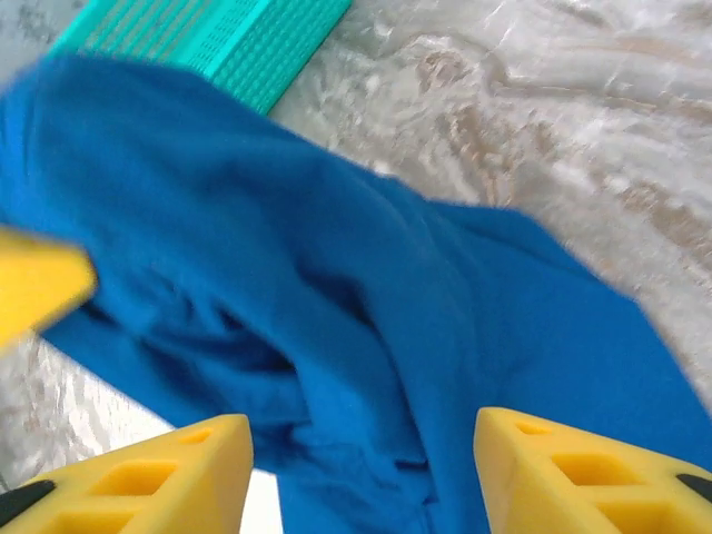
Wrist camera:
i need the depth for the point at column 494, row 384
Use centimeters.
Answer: 28.6 centimeters
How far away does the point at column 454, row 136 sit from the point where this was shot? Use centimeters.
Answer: 38.4 centimeters
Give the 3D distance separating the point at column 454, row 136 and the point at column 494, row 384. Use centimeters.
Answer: 21.7 centimeters
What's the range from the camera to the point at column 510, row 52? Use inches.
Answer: 15.5 inches
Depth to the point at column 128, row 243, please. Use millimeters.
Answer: 138 millimeters
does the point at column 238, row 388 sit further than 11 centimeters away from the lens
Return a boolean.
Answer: true
